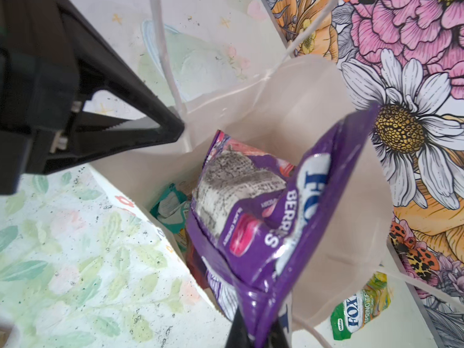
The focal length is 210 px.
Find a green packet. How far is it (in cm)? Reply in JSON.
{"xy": [354, 313], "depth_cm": 40.1}
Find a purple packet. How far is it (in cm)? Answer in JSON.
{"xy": [244, 228], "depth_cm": 7.6}
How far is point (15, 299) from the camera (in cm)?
29.5
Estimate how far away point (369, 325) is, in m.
0.457
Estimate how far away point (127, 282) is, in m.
0.338
